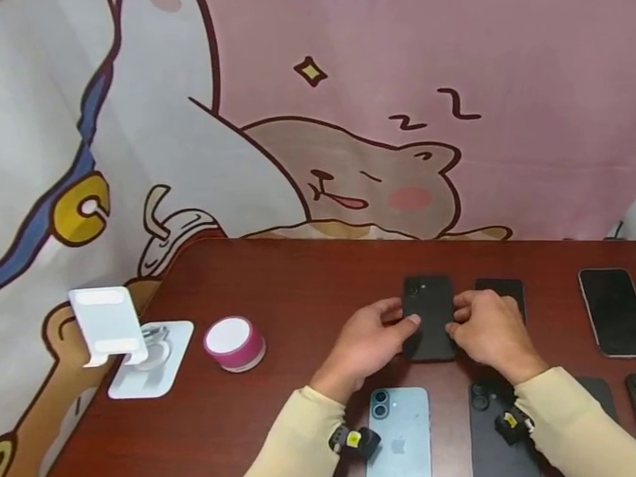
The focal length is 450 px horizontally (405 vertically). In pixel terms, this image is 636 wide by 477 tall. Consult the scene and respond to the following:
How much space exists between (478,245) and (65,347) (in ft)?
1.84

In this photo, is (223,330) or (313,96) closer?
(313,96)

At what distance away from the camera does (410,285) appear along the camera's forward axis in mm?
645

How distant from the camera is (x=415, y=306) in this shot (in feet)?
2.01

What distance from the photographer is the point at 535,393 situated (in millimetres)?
400

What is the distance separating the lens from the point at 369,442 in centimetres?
48.4

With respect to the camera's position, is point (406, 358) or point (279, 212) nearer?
point (406, 358)

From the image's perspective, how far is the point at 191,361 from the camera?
0.66 m

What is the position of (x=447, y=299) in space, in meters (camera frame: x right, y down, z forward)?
(0.181, 0.095, 0.608)

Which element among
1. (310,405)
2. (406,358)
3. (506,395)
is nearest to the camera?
(310,405)

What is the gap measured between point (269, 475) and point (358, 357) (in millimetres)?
139

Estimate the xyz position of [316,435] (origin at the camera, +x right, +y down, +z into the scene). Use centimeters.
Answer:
(0.0, 21.0, 44.2)

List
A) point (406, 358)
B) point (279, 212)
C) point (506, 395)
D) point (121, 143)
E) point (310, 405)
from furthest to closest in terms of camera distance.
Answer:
point (279, 212), point (121, 143), point (406, 358), point (506, 395), point (310, 405)

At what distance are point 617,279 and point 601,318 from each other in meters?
0.07

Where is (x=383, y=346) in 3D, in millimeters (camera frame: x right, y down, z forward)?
(70, 129, 479)

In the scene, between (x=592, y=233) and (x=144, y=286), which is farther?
(x=144, y=286)

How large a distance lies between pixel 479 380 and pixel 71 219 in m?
0.52

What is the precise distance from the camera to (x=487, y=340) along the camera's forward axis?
0.46 metres

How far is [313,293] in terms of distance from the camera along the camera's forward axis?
684 mm

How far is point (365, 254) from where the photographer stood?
73.0cm

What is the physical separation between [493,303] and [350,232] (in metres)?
0.31

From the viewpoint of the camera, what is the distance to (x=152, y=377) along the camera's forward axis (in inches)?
25.92

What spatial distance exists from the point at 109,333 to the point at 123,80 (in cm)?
33.2
